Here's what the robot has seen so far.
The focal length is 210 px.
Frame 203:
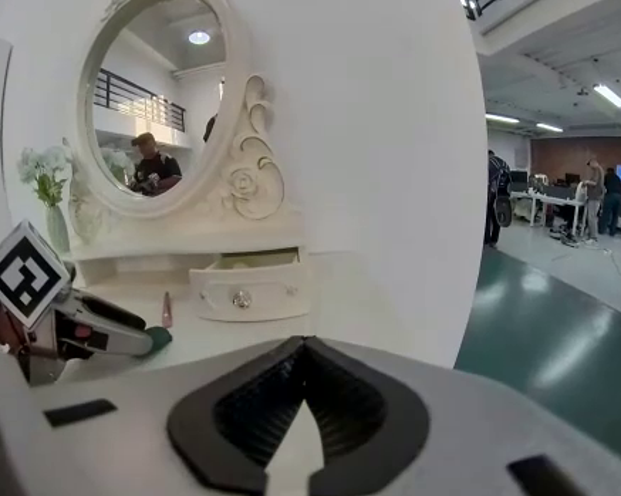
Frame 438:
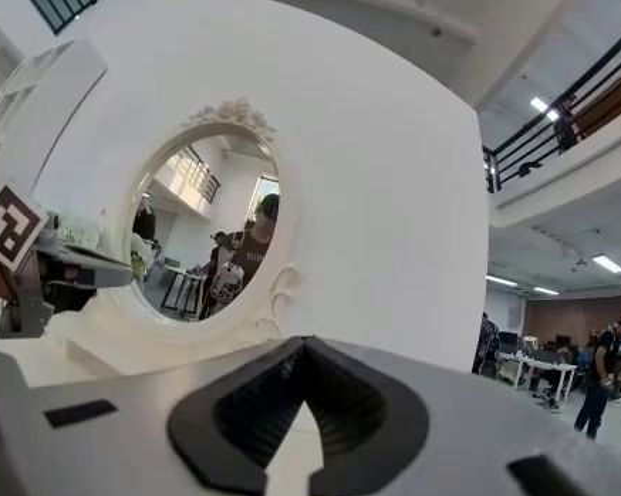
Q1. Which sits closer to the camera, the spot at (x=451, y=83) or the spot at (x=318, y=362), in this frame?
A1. the spot at (x=318, y=362)

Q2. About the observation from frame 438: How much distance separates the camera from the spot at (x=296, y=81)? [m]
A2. approximately 0.625 metres

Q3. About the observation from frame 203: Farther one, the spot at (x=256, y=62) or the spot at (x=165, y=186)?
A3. the spot at (x=165, y=186)

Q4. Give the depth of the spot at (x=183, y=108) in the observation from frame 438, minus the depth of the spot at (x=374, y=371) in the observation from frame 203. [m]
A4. 0.484 metres

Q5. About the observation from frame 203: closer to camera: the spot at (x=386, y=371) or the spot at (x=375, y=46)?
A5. the spot at (x=386, y=371)

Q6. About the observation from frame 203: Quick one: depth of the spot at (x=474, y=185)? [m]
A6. approximately 0.506 metres

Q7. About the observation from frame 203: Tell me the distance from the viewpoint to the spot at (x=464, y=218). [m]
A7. approximately 0.533 metres

